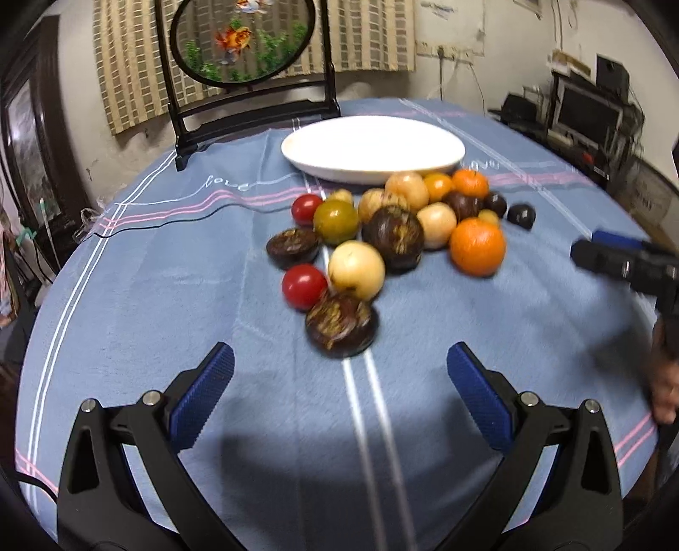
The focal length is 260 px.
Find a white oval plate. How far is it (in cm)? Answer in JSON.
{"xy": [361, 148], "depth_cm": 36.9}
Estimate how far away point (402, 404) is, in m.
0.12
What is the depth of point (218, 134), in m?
0.47
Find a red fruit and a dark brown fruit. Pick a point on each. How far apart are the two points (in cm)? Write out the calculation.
Red fruit: at (305, 284), depth ≈ 16.1 cm
Dark brown fruit: at (343, 324), depth ≈ 14.2 cm
Difference across the image ≈ 3.1 cm
Depth difference = 16.1 − 14.2 = 1.9 cm
Straight-line distance = √(difference across the image² + depth difference²) = √(3.1² + 1.9²) = 3.6 cm
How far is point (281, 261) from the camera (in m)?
0.20
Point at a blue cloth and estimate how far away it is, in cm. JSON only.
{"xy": [366, 450], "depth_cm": 10.6}
